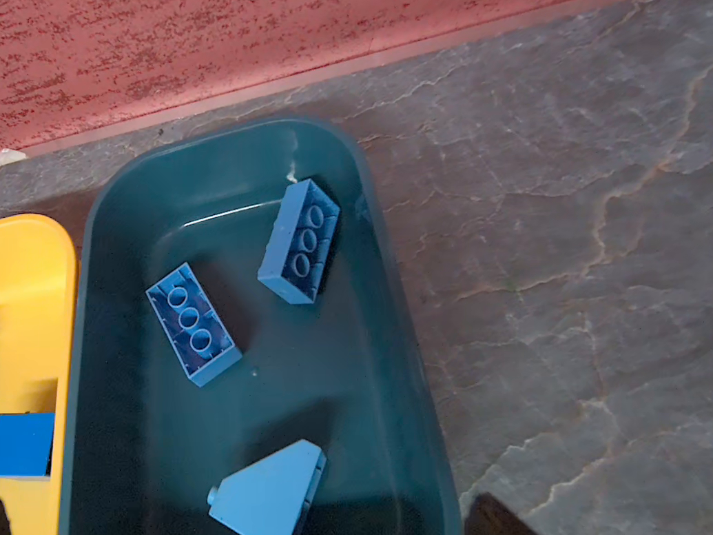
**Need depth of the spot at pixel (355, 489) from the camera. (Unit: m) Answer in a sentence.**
From the lens, the spot at pixel (355, 489) is about 0.24 m away.

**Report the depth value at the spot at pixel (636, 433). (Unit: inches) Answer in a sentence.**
The spot at pixel (636, 433) is at a depth of 10 in.

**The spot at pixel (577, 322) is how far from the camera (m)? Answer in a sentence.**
Seen from the camera, the spot at pixel (577, 322) lies at a depth of 0.28 m.

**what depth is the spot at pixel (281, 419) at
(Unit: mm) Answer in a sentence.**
Measured from the camera, the spot at pixel (281, 419) is 256 mm away.

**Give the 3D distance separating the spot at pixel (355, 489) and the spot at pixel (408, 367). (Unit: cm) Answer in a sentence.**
The 3D distance between the spot at pixel (355, 489) and the spot at pixel (408, 367) comes to 8 cm.

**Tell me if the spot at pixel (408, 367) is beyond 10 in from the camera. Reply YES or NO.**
NO

